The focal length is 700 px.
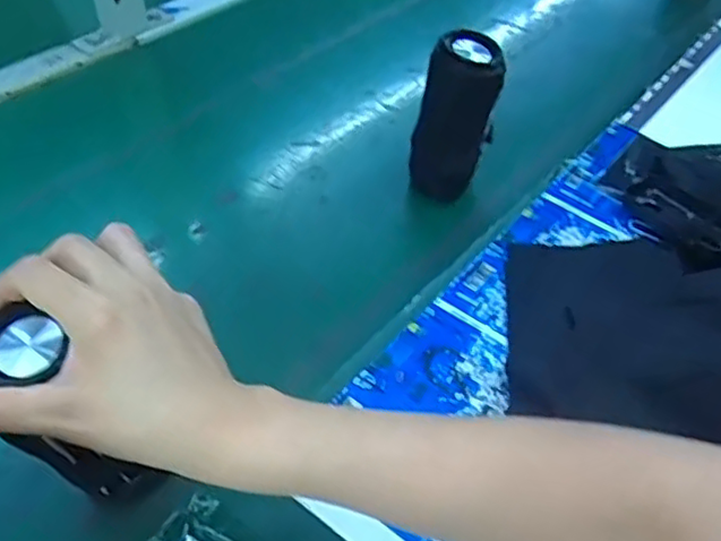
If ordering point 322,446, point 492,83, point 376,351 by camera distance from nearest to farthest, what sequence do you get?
point 322,446 → point 376,351 → point 492,83

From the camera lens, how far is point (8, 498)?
419 mm

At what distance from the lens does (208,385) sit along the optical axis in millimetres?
342

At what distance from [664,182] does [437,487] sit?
439 millimetres

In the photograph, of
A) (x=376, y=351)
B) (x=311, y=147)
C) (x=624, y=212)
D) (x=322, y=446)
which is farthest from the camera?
(x=311, y=147)

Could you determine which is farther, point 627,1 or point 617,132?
point 627,1

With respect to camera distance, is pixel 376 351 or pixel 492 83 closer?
pixel 376 351

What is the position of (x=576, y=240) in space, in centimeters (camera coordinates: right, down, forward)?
(19.2, -2.7, 61.7)

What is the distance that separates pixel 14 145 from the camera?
79.9cm

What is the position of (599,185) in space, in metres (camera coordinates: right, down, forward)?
(0.231, -0.083, 0.672)

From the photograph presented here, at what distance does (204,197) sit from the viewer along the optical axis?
920 millimetres

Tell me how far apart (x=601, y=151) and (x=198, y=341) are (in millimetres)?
497

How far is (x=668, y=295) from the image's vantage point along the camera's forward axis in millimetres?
508

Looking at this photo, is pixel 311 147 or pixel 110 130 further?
pixel 110 130

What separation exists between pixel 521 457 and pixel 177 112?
0.67 metres

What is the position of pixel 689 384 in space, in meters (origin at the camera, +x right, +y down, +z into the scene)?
(0.211, 0.073, 0.443)

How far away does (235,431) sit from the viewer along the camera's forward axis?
0.33 meters

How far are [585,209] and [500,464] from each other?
0.38m

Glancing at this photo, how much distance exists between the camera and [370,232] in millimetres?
707

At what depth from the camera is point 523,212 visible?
0.64 meters

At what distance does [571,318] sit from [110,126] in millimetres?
606

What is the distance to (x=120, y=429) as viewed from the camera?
0.32 m

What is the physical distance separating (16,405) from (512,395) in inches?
12.54
